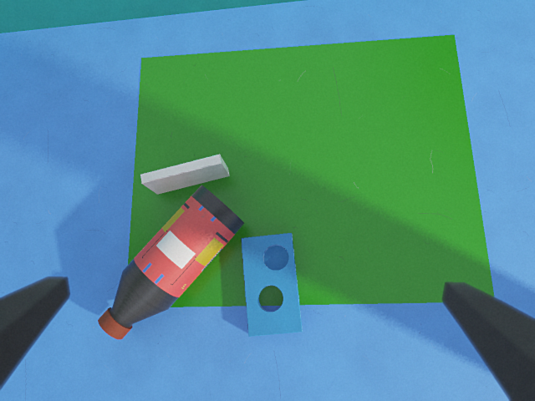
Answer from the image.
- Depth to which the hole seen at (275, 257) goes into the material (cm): 1 cm
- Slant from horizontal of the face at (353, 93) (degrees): 0 degrees
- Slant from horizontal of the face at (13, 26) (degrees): 90 degrees
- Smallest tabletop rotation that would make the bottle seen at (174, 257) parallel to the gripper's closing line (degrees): 49 degrees
